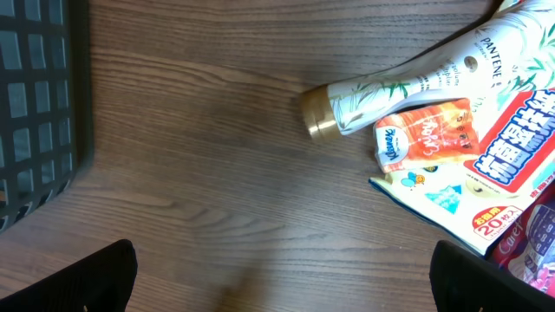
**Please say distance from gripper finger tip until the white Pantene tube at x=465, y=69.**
Approx. 19.8 centimetres

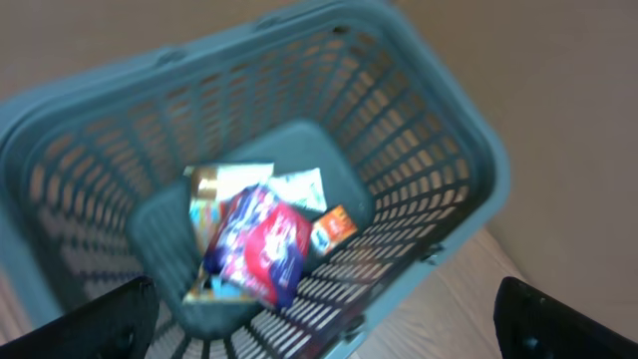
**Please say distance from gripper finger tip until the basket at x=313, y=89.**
Approx. 44.9 centimetres

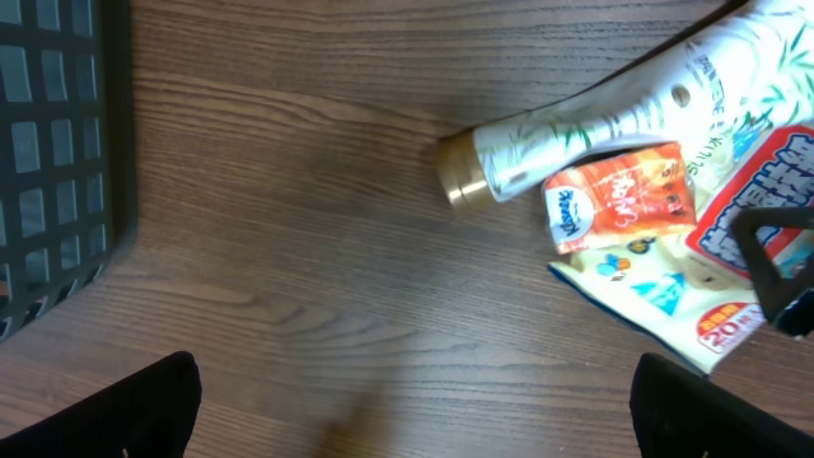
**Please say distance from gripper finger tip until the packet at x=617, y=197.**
Approx. 19.1 centimetres

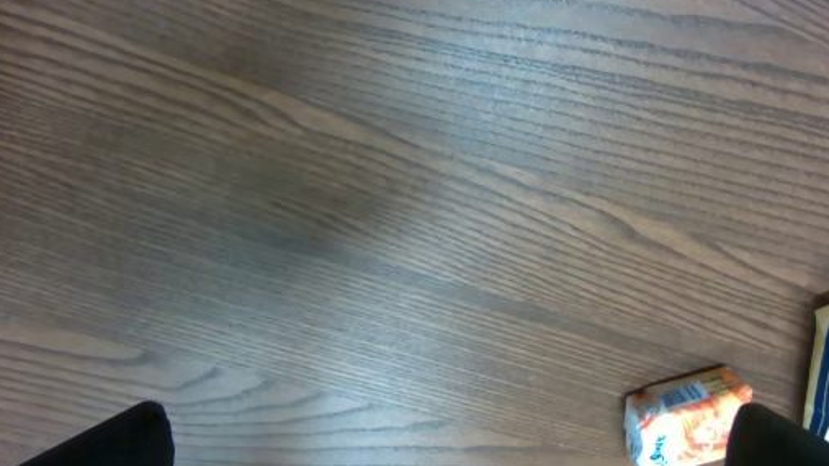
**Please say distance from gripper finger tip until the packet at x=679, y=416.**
Approx. 28.0 centimetres

